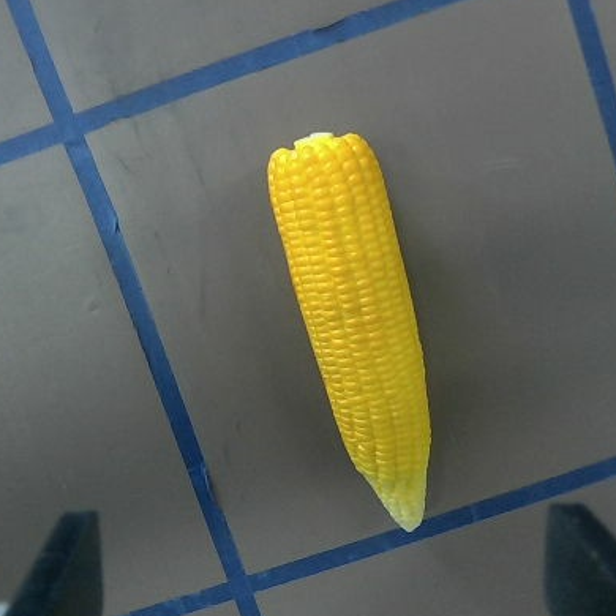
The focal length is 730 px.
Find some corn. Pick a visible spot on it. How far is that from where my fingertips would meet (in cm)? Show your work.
Where the fingertips would meet: pixel (316, 525), depth ≈ 16.0 cm
Corn: pixel (327, 188), depth ≈ 29.1 cm
Ahead = object depth - fingertip depth = 29.1 - 16.0 = 13.1 cm
Right of the fingertips ≈ 1.4 cm
Down from the fingertips ≈ -8.7 cm
Straight-line distance = √(ahead² + right² + down²) = √(13.1² + 1.4² + (-8.7)²) = 15.8 cm
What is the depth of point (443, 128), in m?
0.337
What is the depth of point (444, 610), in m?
0.365
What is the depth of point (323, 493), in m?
0.359
